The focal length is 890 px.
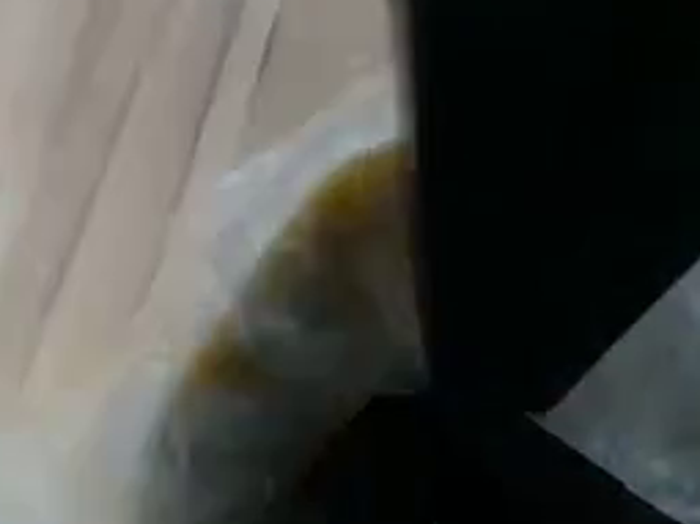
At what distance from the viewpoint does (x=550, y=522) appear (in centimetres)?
6.8

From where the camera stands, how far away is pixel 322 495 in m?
0.072

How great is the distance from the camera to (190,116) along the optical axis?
0.448 ft

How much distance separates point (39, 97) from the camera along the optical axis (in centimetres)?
13.8

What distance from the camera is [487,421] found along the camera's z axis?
0.090 meters

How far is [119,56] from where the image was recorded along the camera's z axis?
0.137 meters

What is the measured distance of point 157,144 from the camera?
0.137 metres

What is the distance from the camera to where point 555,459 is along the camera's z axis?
8.0 centimetres
